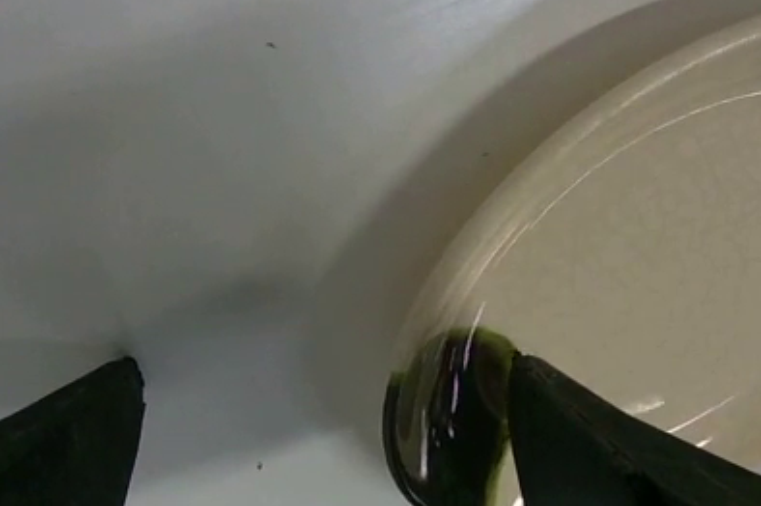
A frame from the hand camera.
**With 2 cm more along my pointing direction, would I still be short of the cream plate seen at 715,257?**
yes

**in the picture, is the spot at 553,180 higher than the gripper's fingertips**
yes

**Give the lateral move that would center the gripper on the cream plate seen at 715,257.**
right: 89 mm

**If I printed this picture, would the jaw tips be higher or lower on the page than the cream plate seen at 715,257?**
lower

